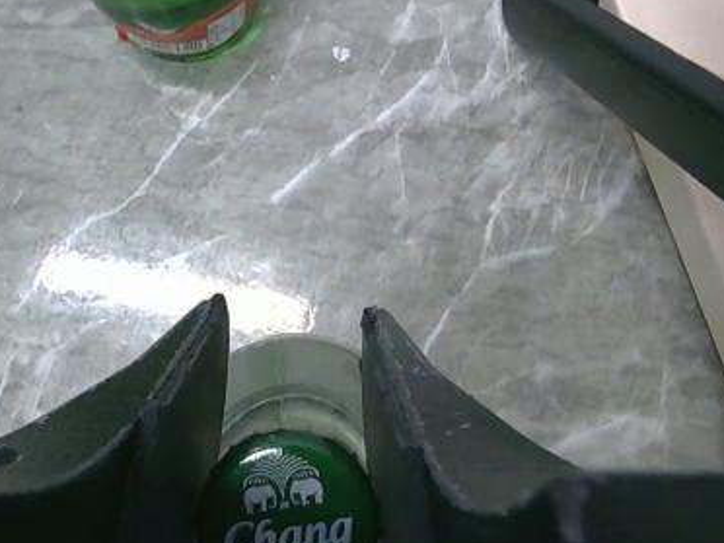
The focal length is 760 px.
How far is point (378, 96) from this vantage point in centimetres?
30.1

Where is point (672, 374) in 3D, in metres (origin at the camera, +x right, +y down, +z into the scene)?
(0.116, 0.038, 0.292)

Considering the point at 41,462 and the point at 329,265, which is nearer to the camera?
the point at 41,462

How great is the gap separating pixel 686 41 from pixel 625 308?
0.10 meters

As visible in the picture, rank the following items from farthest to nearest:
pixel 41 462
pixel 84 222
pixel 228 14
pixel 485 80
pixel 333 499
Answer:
pixel 485 80, pixel 84 222, pixel 228 14, pixel 333 499, pixel 41 462

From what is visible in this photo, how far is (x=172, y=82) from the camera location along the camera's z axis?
11.62 inches

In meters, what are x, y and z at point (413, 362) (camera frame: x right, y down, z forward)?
(0.007, 0.013, 0.112)

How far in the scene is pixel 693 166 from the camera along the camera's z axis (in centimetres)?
20.8

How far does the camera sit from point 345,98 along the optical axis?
11.79 inches

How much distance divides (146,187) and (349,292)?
87 mm

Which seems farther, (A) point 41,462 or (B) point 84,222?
(B) point 84,222

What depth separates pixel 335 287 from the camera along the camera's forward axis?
0.944 ft

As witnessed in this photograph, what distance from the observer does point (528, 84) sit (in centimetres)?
30.6

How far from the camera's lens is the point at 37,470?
7.1 cm

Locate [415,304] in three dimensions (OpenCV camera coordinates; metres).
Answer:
(0.020, 0.012, 0.289)

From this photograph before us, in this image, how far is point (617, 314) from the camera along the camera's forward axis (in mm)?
294

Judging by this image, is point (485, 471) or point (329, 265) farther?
point (329, 265)

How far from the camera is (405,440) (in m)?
0.09

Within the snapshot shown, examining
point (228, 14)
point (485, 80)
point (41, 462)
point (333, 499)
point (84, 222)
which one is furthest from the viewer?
point (485, 80)

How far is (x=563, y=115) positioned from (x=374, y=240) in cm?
9.2

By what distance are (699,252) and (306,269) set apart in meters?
0.14

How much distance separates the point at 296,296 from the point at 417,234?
5.2 cm

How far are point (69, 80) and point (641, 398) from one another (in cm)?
25.1
